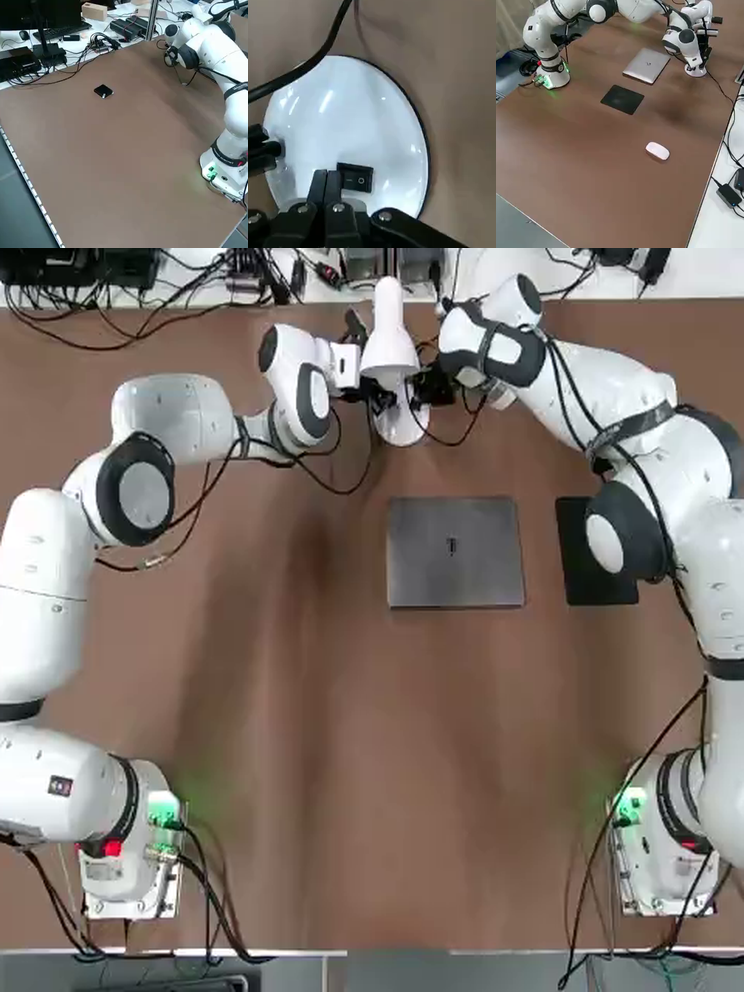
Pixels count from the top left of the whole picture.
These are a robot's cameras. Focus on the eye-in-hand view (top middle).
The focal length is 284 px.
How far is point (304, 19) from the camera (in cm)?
22.5
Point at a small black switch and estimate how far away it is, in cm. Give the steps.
Position in the image: (355, 177)
Endpoints: (352, 190), (356, 165)
Apparent span = sqrt((356 - 352)^2 + (190 - 165)^2) = 25 px
Physical span: about 1.5 cm
Distance from the camera = focal length * physical span / apparent span = 284 * 1.5 / 25 = 17.0 cm
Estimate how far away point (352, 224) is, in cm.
9.6
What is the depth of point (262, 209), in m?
0.253
